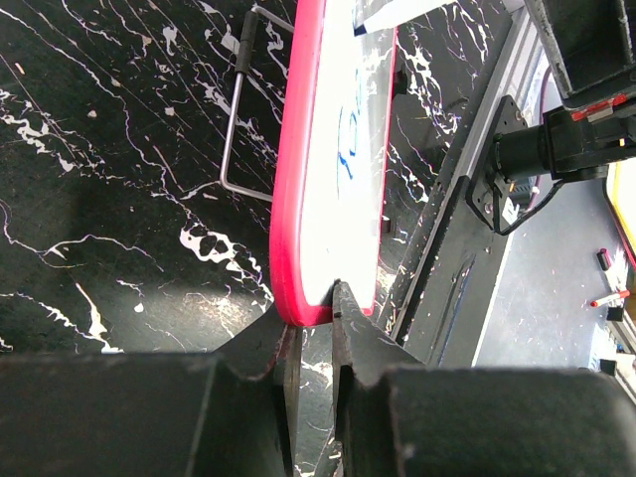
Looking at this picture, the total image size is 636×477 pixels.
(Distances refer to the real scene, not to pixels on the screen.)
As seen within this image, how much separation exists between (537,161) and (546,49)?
0.365 meters

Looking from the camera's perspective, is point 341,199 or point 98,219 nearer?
point 341,199

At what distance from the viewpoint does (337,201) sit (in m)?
0.131

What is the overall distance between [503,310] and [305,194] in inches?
19.87

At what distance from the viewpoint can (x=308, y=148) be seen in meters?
0.087

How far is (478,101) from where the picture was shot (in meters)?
0.520

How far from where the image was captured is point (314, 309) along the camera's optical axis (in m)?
0.105

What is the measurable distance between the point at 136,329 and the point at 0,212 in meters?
0.100

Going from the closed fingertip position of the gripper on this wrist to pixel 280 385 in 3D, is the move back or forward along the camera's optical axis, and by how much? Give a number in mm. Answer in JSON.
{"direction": "back", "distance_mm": 74}

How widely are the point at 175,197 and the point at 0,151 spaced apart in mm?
97

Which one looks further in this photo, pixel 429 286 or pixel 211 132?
pixel 429 286

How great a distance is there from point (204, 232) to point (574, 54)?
23.5 cm

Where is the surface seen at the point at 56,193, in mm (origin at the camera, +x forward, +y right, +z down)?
(227, -156, -29)

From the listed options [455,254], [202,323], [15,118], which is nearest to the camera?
[15,118]

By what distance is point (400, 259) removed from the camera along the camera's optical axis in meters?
0.405

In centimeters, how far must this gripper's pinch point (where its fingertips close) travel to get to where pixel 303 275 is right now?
5.8

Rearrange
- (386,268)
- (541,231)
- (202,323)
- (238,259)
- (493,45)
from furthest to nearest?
(541,231), (493,45), (386,268), (238,259), (202,323)

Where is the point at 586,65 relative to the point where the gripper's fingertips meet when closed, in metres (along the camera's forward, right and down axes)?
(0.010, 0.113, -0.093)

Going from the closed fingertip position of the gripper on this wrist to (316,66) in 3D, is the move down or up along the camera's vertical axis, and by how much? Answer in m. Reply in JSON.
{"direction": "up", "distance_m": 0.060}

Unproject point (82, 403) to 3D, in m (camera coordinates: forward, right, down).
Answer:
(0.032, -0.020, 0.014)

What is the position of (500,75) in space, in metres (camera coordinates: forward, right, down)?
(0.564, 0.266, -0.246)

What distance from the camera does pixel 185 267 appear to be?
0.269 meters

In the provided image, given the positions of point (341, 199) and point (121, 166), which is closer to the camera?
point (341, 199)

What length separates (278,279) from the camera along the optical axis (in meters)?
0.086

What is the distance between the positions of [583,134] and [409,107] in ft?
0.608

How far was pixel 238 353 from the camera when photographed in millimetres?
82

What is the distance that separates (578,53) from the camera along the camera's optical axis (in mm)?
157
